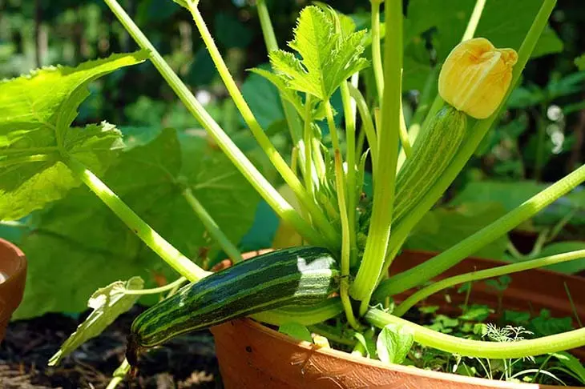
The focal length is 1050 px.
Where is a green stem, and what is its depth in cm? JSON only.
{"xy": [343, 218], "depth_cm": 85.0}
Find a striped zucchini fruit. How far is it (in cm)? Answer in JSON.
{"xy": [239, 294], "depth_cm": 83.5}
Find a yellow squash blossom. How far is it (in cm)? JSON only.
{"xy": [477, 77], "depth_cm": 83.3}
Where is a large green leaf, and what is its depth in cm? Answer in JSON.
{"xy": [114, 247], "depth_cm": 115.2}
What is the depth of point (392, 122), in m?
0.766
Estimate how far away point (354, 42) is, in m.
0.825
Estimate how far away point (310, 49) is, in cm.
82.7
